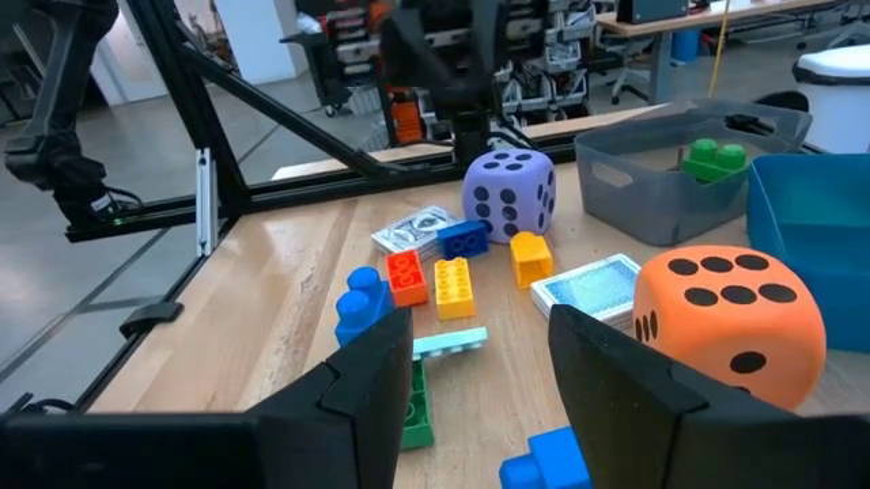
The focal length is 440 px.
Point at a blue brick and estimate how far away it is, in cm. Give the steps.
Position in the image: (464, 242)
Opposite edges: (441, 247), (485, 234)
Size in the image = sqrt((485 - 441)^2 + (247 - 234)^2) = 46 px
Actual size: about 4.8 cm
Depth = focal length * actual size / size in the image = 440 * 4.8 / 46 = 45.9 cm
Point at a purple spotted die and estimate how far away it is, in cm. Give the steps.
Position in the image: (509, 185)
Opposite edges: (462, 196), (555, 196)
Size in the image = 555 - 462 = 93 px
Actual size: about 9.8 cm
Depth = focal length * actual size / size in the image = 440 * 9.8 / 93 = 46.4 cm
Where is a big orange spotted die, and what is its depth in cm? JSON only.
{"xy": [726, 310], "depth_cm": 23.3}
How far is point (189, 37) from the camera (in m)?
0.538
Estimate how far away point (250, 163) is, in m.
3.287
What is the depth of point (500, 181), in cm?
43.1
